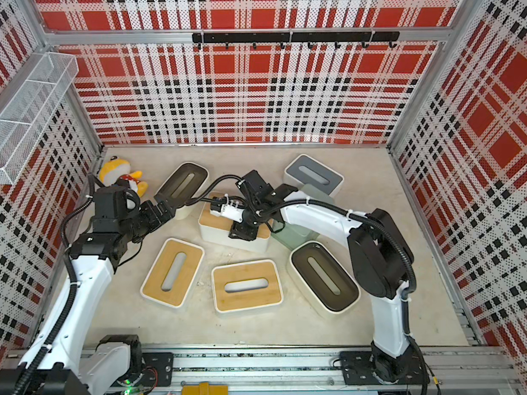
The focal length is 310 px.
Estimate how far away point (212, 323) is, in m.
0.82
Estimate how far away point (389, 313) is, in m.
0.57
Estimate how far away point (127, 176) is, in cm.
107.2
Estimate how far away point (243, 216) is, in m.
0.82
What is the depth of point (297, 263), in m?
0.85
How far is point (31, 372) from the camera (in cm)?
39.0
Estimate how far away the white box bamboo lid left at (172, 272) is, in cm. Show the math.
Actual span: about 17.6 cm
Endpoints: (161, 304), (183, 241)
Span in the image = sqrt((183 - 161)^2 + (304 - 241)^2) = 67 px
Depth = focal length * actual span / span in the image = 310 * 17.6 / 67 = 81.4 cm
